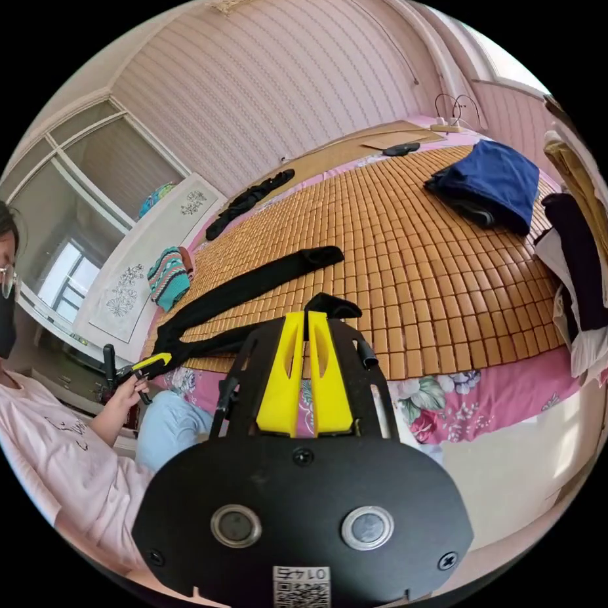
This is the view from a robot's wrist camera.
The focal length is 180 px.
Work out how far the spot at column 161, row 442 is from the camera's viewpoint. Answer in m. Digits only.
0.299
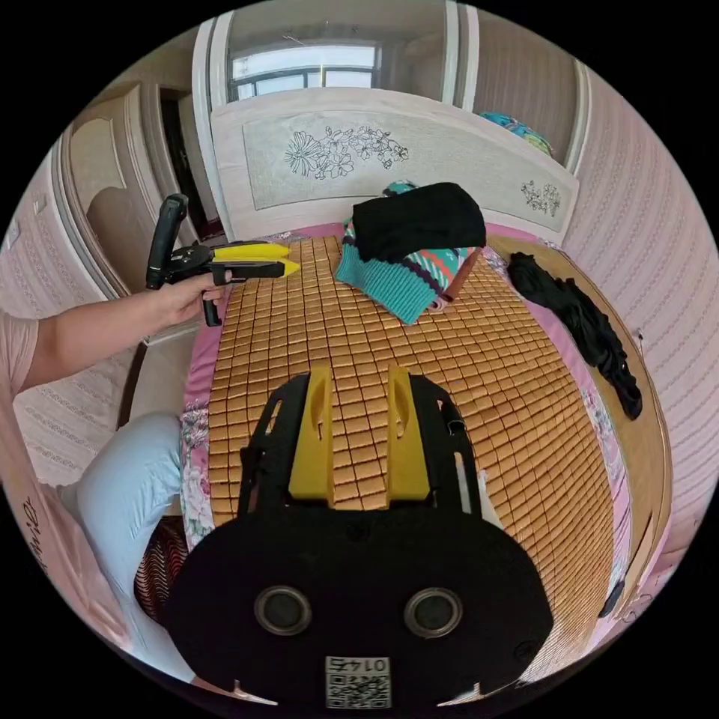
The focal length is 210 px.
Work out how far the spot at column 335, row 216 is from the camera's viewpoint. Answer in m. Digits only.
0.639
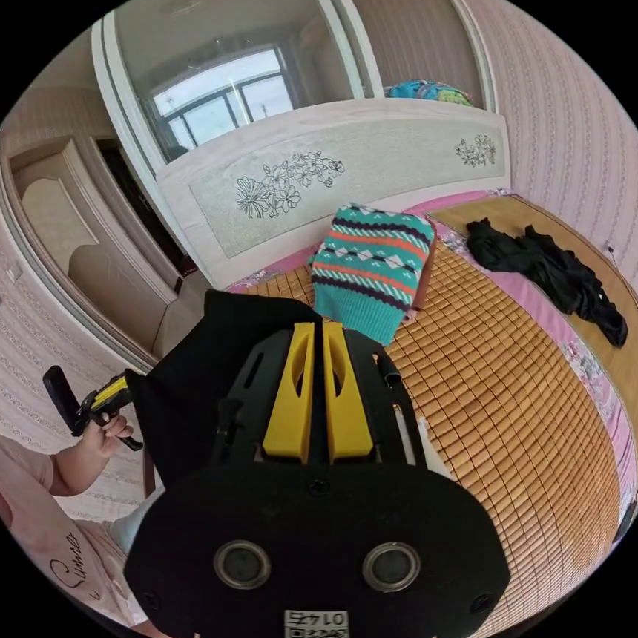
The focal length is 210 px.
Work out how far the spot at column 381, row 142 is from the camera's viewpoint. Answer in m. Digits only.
0.616
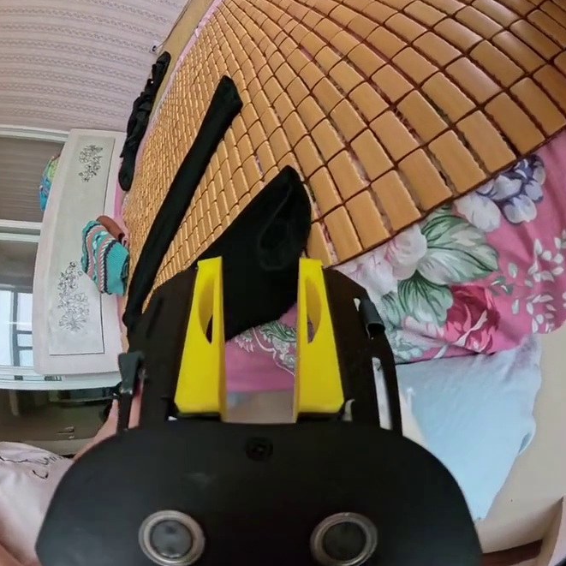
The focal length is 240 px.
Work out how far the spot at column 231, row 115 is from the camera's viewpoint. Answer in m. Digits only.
0.256
